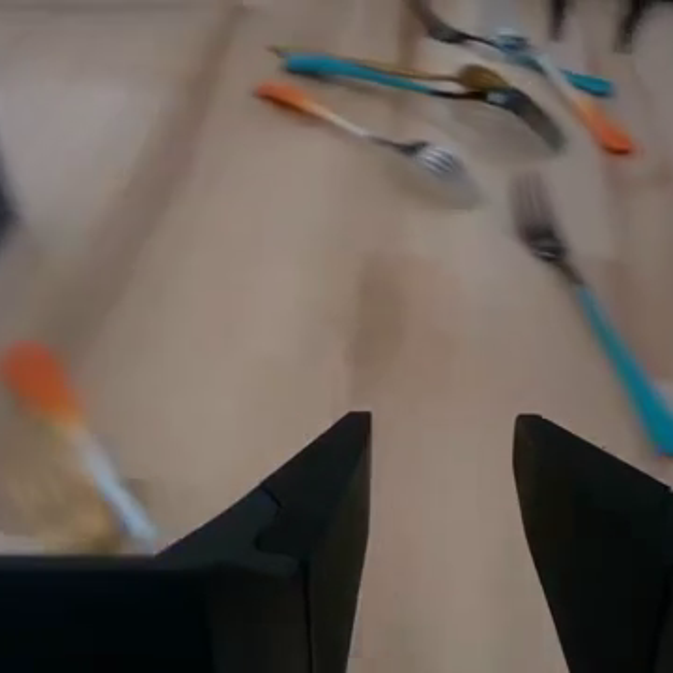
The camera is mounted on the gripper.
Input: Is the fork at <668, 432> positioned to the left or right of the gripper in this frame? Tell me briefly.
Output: My answer: right.
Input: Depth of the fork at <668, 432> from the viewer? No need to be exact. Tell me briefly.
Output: Roughly 260mm from the viewpoint.
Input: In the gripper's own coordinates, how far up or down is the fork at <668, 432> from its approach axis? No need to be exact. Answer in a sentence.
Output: Shift 70mm down.
